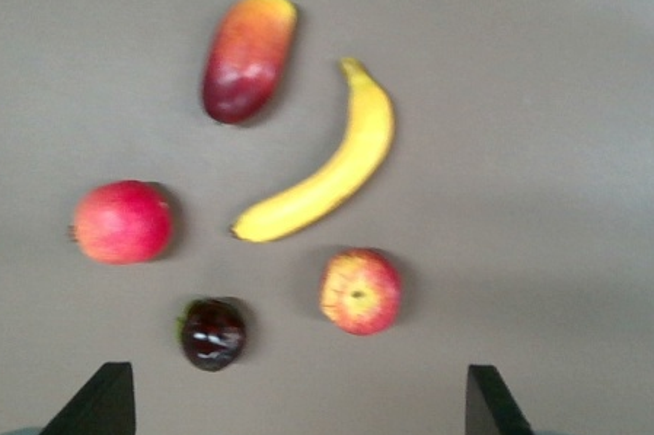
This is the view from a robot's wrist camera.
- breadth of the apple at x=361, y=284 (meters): 0.07
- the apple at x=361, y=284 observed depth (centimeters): 46
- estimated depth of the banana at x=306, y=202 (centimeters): 49
